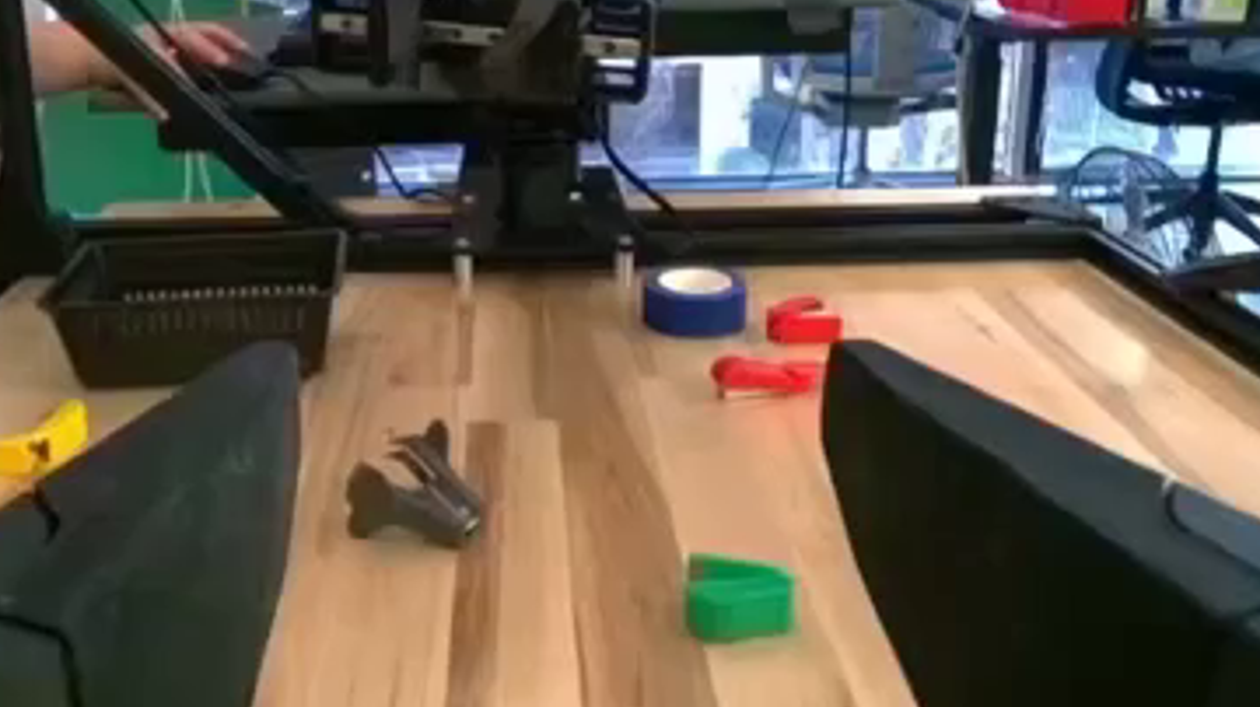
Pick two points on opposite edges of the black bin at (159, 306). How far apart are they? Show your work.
Actual size ≈ 14.2 cm
Edge pixels: (54, 317), (330, 300)
Size in pixels = sqrt((330 - 54)^2 + (317 - 300)^2) = 277 px
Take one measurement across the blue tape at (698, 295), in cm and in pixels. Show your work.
Actual size ≈ 6.0 cm
Edge pixels: (642, 302), (747, 302)
Size in pixels = 747 - 642 = 105 px
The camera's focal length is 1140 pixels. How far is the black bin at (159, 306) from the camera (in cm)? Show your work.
Distance from the camera = focal length * actual size / size in pixels = 1140 * 14.2 / 277 = 58.4 cm
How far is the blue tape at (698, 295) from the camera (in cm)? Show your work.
Distance from the camera = focal length * actual size / size in pixels = 1140 * 6.0 / 105 = 65.1 cm
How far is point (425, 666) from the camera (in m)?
0.389
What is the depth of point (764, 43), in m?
1.094
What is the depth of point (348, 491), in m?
0.466
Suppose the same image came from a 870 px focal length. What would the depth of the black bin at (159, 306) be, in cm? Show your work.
Distance from the camera = focal length * actual size / size in pixels = 870 * 14.2 / 277 = 44.6 cm
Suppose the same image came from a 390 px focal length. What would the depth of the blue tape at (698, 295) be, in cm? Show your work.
Distance from the camera = focal length * actual size / size in pixels = 390 * 6.0 / 105 = 22.3 cm
